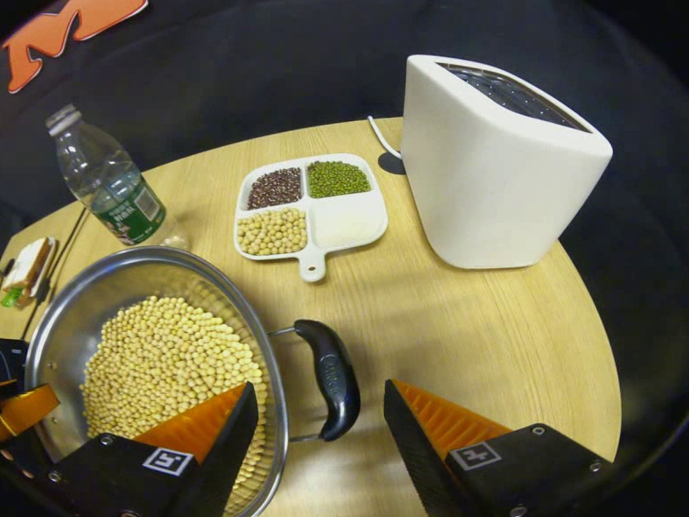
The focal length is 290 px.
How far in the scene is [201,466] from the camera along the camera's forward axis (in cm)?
5.8

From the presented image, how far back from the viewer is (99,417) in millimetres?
145

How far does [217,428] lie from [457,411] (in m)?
0.098

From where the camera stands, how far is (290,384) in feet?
0.602

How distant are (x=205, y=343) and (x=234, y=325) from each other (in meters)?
0.029

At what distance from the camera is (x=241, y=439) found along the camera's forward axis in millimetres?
95

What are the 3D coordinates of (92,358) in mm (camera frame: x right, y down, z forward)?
(-231, 100, 177)

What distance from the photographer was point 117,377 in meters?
0.170

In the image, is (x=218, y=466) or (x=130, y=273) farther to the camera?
(x=130, y=273)

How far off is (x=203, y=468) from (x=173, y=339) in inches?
6.43

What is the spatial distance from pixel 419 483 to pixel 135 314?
254 millimetres

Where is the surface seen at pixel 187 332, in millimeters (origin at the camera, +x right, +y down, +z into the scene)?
(-121, 63, 197)

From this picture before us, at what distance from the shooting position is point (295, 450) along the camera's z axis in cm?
15.3

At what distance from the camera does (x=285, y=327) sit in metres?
0.210

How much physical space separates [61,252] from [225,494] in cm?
44.5

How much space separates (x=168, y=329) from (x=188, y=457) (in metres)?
0.171

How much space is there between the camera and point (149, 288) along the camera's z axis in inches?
8.13

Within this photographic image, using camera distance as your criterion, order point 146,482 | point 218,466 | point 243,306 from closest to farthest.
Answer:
point 146,482, point 218,466, point 243,306

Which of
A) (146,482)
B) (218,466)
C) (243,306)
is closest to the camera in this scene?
(146,482)

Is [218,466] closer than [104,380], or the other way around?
[218,466]

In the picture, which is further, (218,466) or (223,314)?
(223,314)

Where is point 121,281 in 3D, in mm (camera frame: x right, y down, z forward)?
(-185, 17, 192)

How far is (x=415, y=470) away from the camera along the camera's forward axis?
0.081 m
